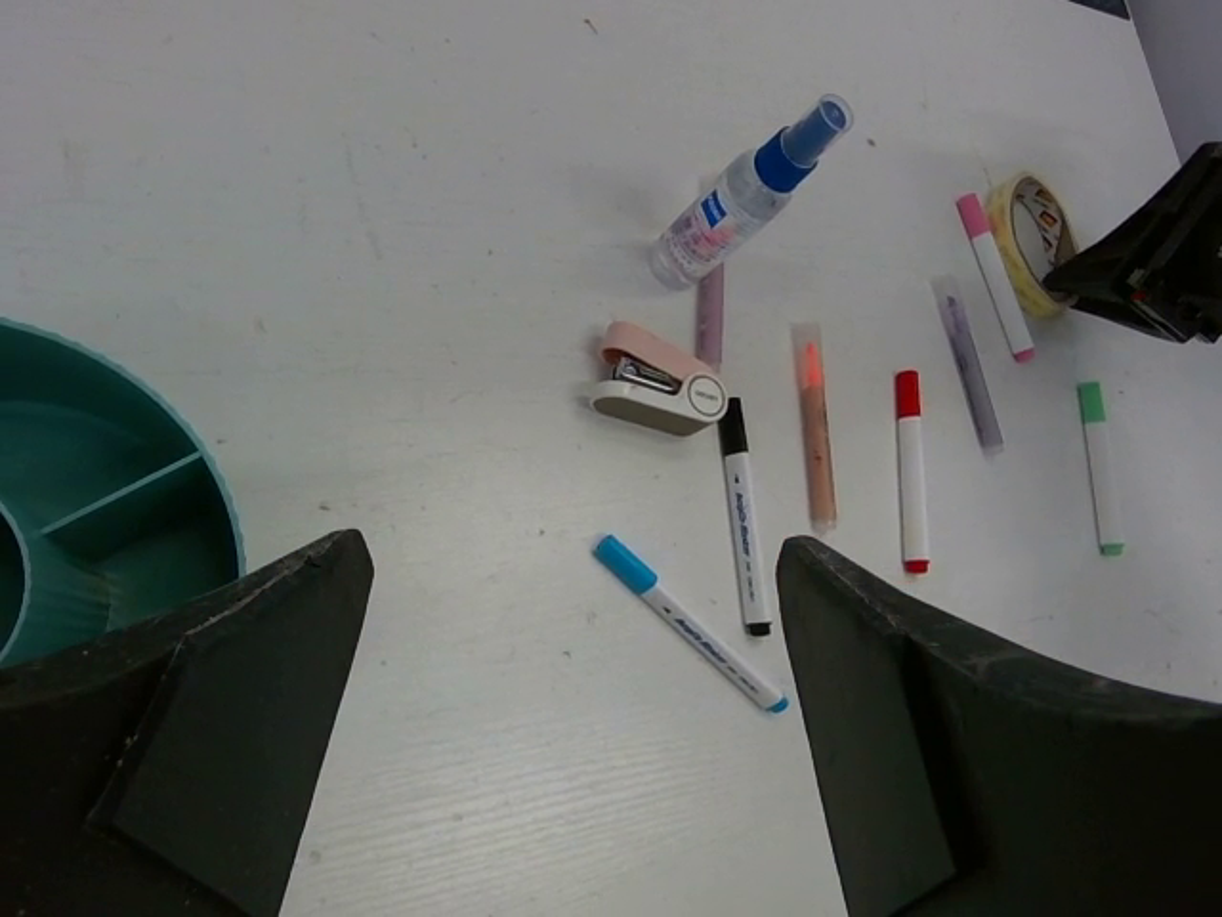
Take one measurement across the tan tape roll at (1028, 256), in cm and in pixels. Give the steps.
True size ≈ 10.2 cm
Opposite edges: (1014, 178), (1061, 313)
Size in pixels = √((1061 - 1014)² + (313 - 178)²) = 143 px
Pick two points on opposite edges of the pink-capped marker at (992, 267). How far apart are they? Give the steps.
True size ≈ 12.2 cm
Opposite edges: (965, 195), (1027, 360)
Size in pixels = √((1027 - 965)² + (360 - 195)²) = 176 px
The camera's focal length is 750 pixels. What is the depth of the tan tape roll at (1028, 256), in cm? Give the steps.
Depth = focal length · true size / size in pixels = 750 · 10.2 / 143 = 53.5 cm
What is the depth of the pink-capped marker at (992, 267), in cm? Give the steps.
Depth = focal length · true size / size in pixels = 750 · 12.2 / 176 = 52.0 cm
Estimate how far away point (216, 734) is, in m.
0.09
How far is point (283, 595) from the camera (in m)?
0.11
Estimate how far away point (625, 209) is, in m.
0.40
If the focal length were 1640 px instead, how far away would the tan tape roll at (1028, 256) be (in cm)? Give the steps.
Depth = focal length · true size / size in pixels = 1640 · 10.2 / 143 = 117.0 cm
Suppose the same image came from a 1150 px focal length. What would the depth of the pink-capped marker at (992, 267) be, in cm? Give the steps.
Depth = focal length · true size / size in pixels = 1150 · 12.2 / 176 = 79.7 cm
